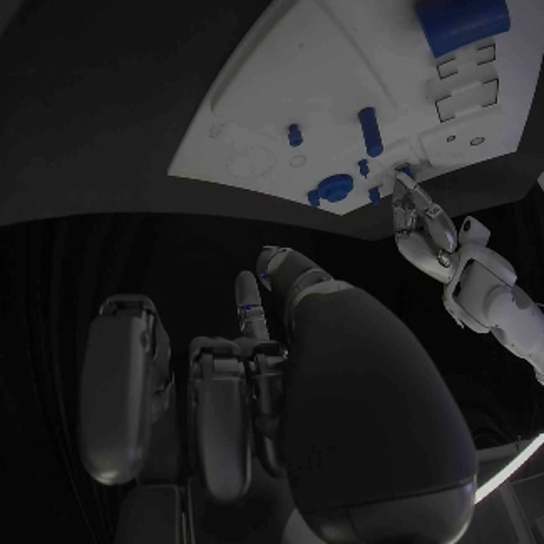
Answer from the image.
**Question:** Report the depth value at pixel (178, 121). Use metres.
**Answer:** 0.200 metres

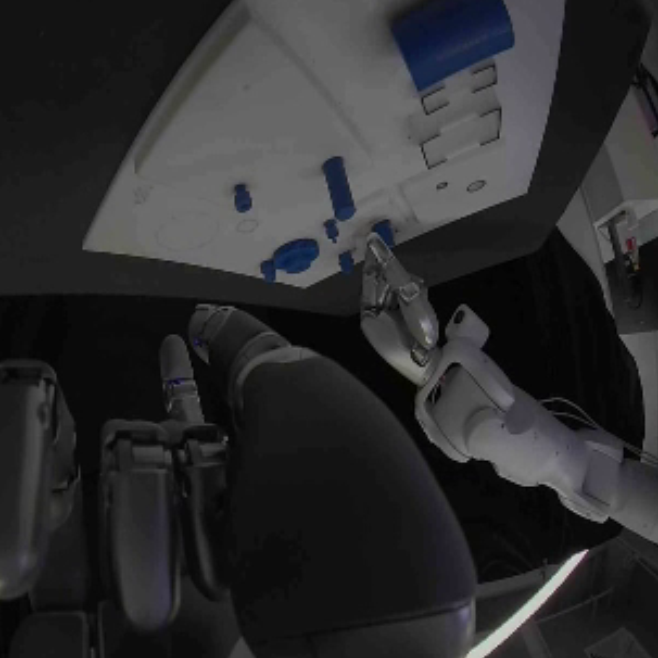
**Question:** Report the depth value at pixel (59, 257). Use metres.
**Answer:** 0.199 metres

